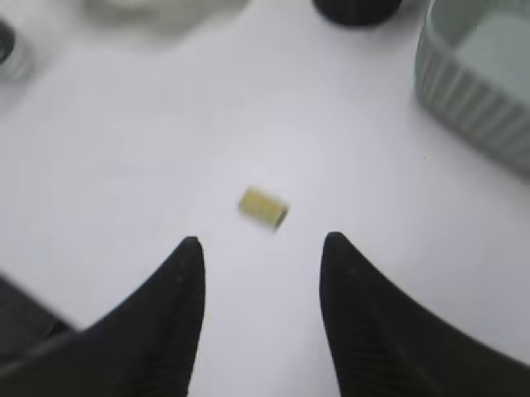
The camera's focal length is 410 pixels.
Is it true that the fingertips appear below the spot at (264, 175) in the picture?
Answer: yes
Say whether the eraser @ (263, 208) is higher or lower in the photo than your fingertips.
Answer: higher
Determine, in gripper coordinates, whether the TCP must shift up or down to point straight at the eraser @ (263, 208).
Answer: down
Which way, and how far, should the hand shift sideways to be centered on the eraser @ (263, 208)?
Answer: right: 4 mm
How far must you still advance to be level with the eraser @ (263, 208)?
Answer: roughly 173 mm
